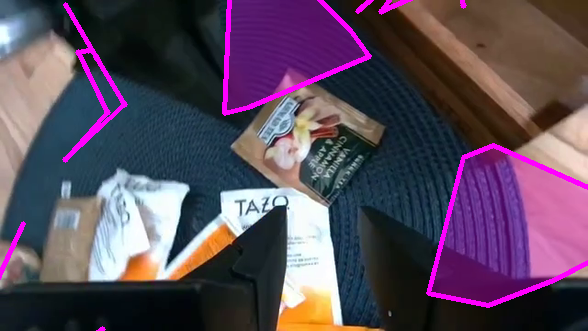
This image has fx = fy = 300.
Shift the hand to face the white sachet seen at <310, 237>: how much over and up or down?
0.4 cm left; 4.4 cm down.
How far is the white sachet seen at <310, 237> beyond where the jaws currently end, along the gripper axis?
5.1 cm.
